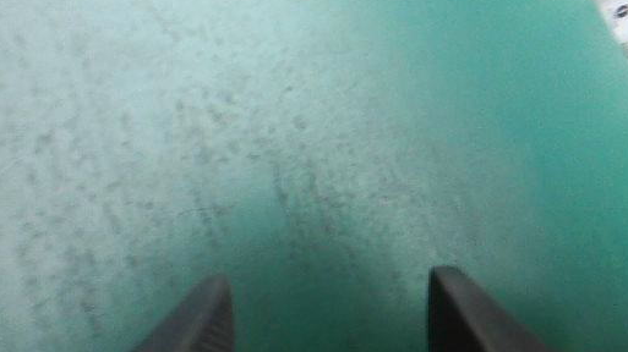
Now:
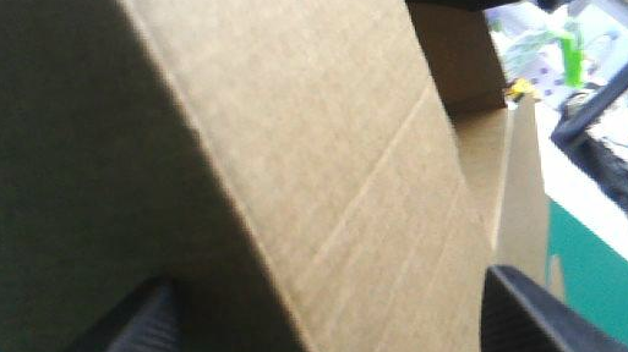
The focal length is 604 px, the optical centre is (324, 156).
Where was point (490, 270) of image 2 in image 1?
on the gripper
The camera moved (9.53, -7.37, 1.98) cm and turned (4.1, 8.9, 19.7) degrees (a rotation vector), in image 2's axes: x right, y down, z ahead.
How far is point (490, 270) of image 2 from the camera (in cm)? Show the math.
Same point in image 1: it moves with the camera, so can't triangulate
Estimated depth ≈ 11.6 cm
